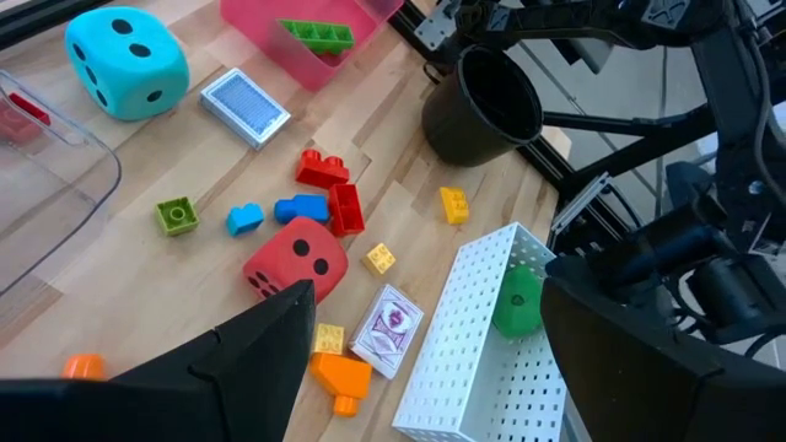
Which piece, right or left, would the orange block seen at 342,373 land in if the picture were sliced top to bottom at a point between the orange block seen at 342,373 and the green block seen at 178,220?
right
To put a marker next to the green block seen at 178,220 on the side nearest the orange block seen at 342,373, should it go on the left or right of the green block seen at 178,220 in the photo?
right
